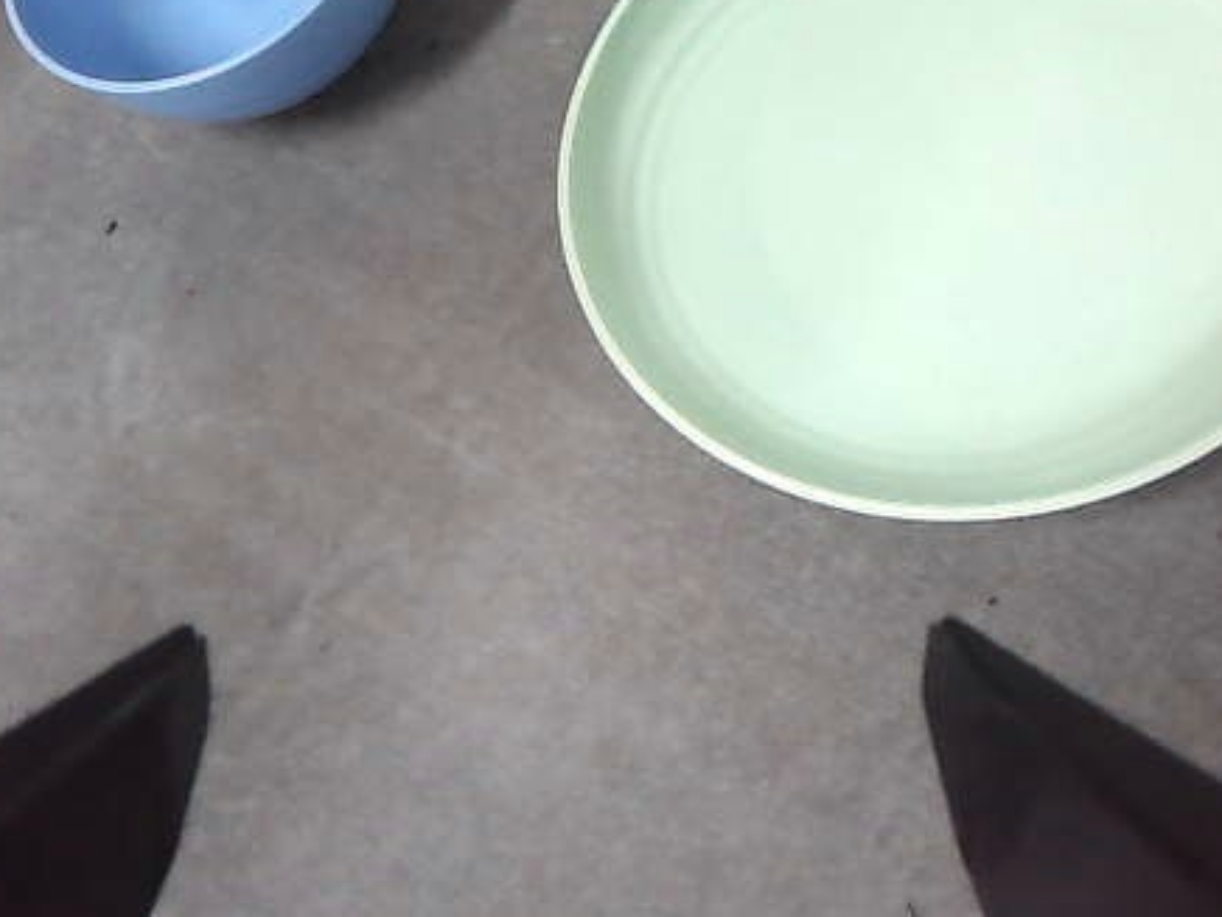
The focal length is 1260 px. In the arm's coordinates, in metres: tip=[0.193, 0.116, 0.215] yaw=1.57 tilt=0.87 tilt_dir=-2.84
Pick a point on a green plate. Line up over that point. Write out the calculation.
Green plate: pixel (982, 147)
Where the gripper would land: (849, 845)
Gap right in the picture: about 0.052 m
Gap up in the picture: about 0.172 m
Picture right, in the arm's axes = (cos(yaw), sin(yaw)) = (cos(1.57), sin(1.57)) = (0.001, 1.000)
Picture up, in the arm's axes = (-sin(yaw), cos(yaw)) = (-1.000, 0.001)
Move = gap right * picture right + gap up * picture up = 0.052 * (0.001, 1.000) + 0.172 * (-1.000, 0.001) = (-0.172, 0.052) m
New position = tip + move = (0.193, 0.116) + (-0.172, 0.052) = (0.021, 0.168) m
Length of the move = sqrt((-0.172)^2 + 0.052^2) = 0.180 m
Lined up to begin with (within 0.02 m)? 0.180 >= 0.02, so no
